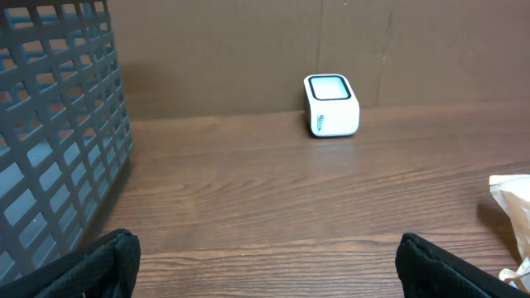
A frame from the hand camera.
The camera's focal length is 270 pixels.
What distance is the scanner seen at (332,105) from the robot's fingertips (cm)?

42.2

